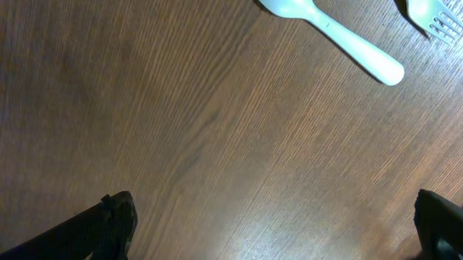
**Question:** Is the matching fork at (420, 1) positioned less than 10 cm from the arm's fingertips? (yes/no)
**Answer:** No.

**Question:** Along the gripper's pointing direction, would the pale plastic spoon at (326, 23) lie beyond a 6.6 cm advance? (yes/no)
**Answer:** Yes.

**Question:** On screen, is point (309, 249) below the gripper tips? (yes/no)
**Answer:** Yes.

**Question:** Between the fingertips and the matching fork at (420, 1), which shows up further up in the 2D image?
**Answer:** The matching fork at (420, 1).

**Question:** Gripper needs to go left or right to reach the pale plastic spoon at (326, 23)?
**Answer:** right

